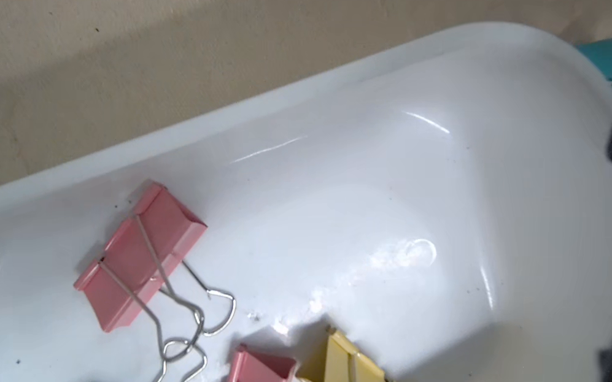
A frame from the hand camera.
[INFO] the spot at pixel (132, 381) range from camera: 16.3 cm
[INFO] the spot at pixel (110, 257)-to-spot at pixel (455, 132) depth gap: 3.5 cm
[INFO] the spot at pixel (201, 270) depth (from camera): 16.6 cm
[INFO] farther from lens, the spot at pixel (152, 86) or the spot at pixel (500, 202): the spot at pixel (500, 202)
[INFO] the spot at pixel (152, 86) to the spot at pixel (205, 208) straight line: 5.0 cm
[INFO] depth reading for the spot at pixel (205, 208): 16.4 cm
